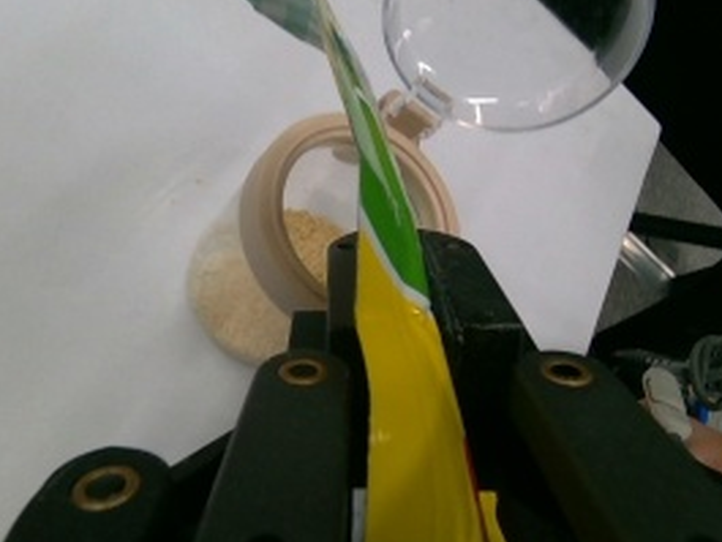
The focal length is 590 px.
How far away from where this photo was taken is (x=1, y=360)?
8.55 inches

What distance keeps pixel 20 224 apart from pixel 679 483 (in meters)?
0.25

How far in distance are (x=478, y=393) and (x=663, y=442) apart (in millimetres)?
25

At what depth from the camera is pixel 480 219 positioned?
353 millimetres

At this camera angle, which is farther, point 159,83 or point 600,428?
point 159,83

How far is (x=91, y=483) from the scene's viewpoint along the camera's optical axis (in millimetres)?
60

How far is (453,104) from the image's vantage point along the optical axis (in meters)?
0.21

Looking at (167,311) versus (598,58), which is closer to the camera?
(598,58)

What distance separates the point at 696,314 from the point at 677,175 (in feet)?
4.00

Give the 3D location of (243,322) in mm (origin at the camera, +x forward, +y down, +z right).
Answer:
(252, 22, -50)

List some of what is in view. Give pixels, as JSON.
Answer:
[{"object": "yellow bag", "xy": [415, 477]}]

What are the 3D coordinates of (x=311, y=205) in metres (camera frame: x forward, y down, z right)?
(0.302, -0.033, -0.025)

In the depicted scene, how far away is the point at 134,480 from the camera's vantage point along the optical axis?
6.0 centimetres

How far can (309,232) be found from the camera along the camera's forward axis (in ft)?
0.93

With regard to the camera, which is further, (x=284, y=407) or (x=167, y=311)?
(x=167, y=311)

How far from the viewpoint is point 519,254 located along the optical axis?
14.19 inches

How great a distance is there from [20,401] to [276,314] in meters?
0.10

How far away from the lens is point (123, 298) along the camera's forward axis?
0.24 m
